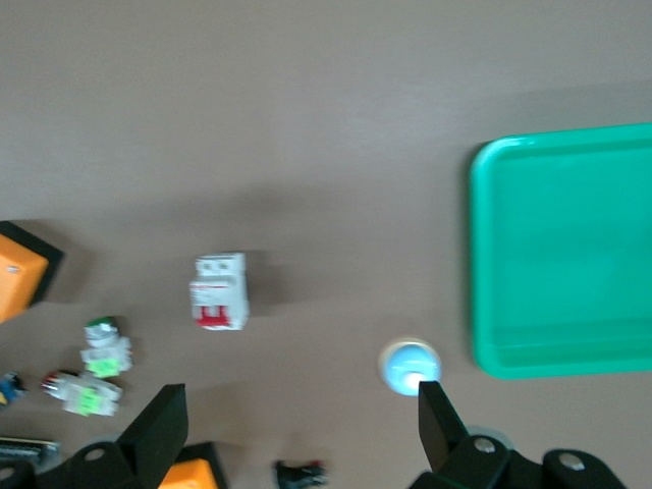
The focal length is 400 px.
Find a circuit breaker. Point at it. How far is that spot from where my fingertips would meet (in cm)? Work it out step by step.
Where the fingertips would meet: pixel (302, 389), depth ≈ 16.4 cm
Circuit breaker: pixel (219, 291), depth ≈ 38.8 cm
Forward = object depth - fingertip depth = 38.8 - 16.4 = 22.4 cm
Right of the fingertips ≈ -9.6 cm
Down from the fingertips ≈ -1.5 cm
Straight-line distance = sqrt(forward^2 + right^2 + down^2) = sqrt(22.4^2 + (-9.6)^2 + (-1.5)^2) = 24.4 cm
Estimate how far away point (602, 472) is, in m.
0.092
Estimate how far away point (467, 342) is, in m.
0.461
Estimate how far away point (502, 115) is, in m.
0.405
